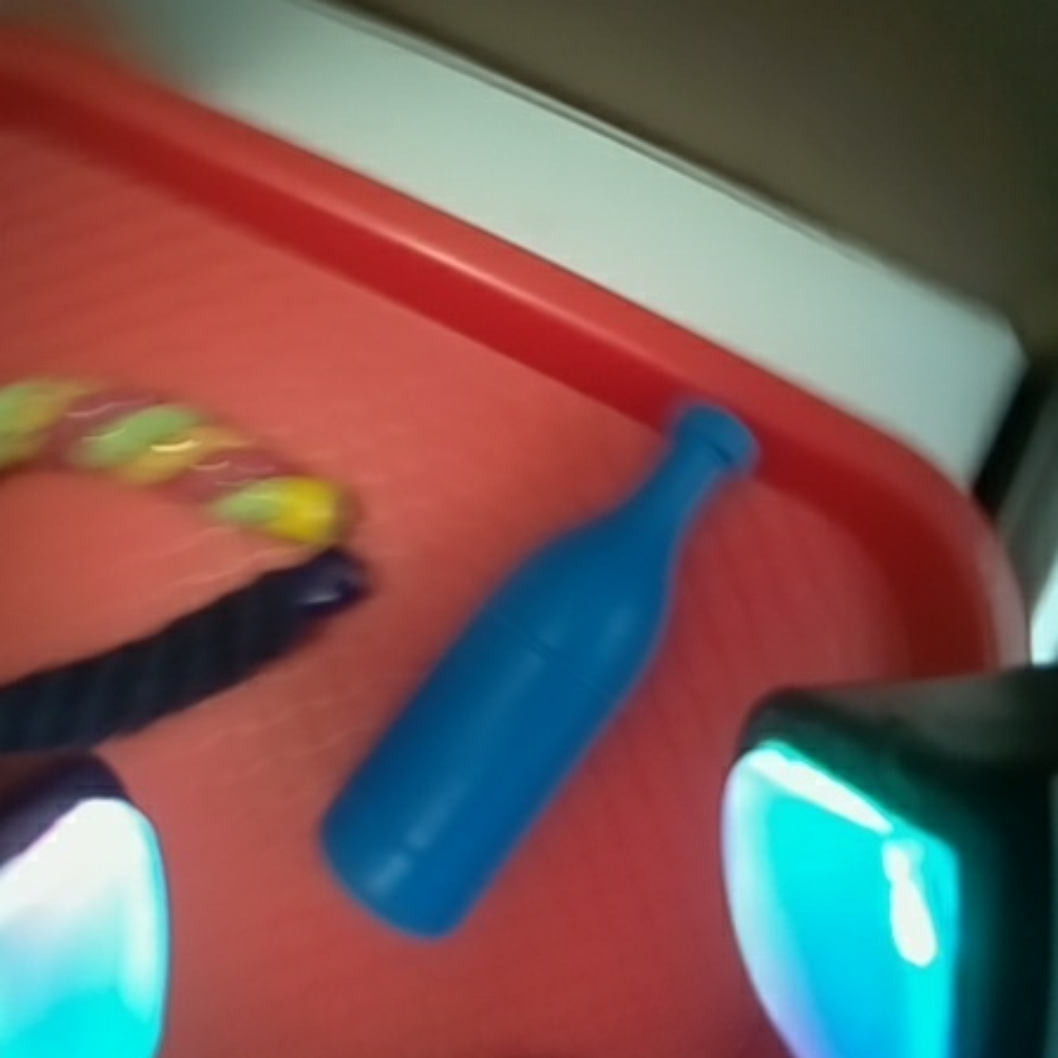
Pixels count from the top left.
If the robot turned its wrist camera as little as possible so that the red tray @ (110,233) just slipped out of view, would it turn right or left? Right
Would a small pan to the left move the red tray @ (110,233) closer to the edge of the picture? No
